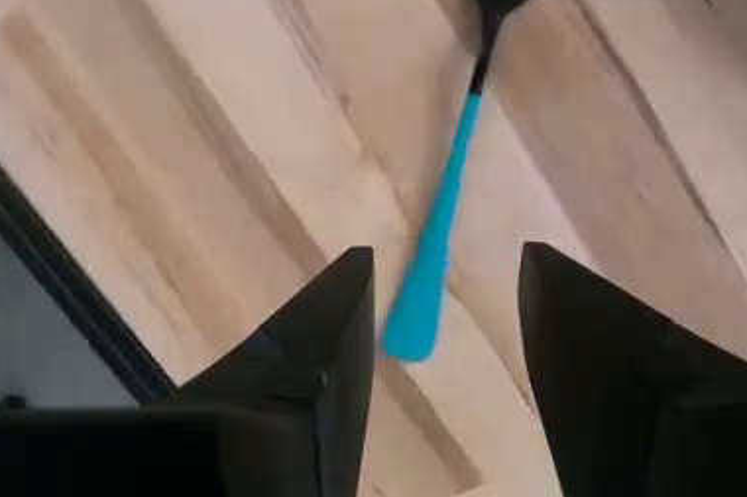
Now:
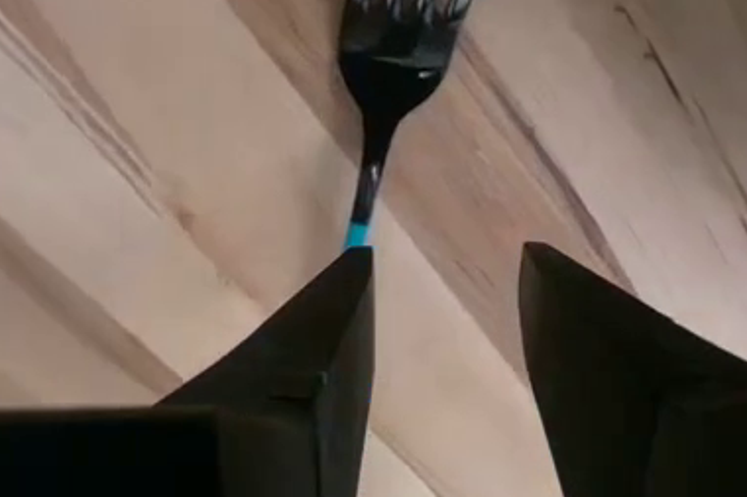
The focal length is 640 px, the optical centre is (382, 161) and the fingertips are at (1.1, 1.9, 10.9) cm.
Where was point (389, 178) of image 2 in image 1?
[495, 71]
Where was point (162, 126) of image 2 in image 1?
[338, 25]
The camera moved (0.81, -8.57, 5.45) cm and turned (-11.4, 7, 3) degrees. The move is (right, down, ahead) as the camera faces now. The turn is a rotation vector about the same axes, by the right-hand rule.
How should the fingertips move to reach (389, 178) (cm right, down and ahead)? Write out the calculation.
In image 1: (495, 71)
Lens distortion: small
Without the rotation = (495, 71) rotated by (11.4, -7, -3) degrees = (411, -66)
Disparity in y = -66 − 178 = -244 px
Pixels from centre = -66 − 161 = -227 px
Depth = (focal length × move down − pixels from centre × move ahead) ÷ disparity = (640 × (-8.57) − (-227) × 5.45) ÷ (-244) = (-5484.8 − (-1237.15)) ÷ (-244) = -4247.65 ÷ (-244) = 17.4 cm
Right of the camera = (x − centre x) × depth ÷ focal length = (389 − 382) × 17.4 ÷ 640 = 0.2 cm
Down from the camera = (y − centre y) × depth ÷ focal length = (178 − 161) × 17.4 ÷ 640 = 0.5 cm
Offset = (right, down, depth) − fingertips = (0.2, 0.5, 17.4) − (1.1, 1.9, 10.9) = (-0.9, -1.4, 6.5) cm
Between the fingers? no
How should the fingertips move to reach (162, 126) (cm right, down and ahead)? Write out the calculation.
In image 1: (338, 25)
Lens distortion: small
Without the rotation = (338, 25) rotated by (11.4, -7, -3) degrees = (241, -115)
Disparity in y = -115 − 126 = -241 px
Pixels from centre = -115 − 161 = -276 px
Depth = (focal length × move down − pixels from centre × move ahead) ÷ disparity = (640 × (-8.57) − (-276) × 5.45) ÷ (-241) = (-5484.8 − (-1504.2)) ÷ (-241) = -3980.6 ÷ (-241) = 16.5 cm
Right of the camera = (x − centre x) × depth ÷ focal length = (162 − 382) × 16.5 ÷ 640 = -5.7 cm
Down from the camera = (y − centre y) × depth ÷ focal length = (126 − 161) × 16.5 ÷ 640 = -0.9 cm
Offset = (right, down, depth) − fingertips = (-5.7, -0.9, 16.5) − (1.1, 1.9, 10.9) = (-6.8, -2.8, 5.6) cm
Between the fingers? no
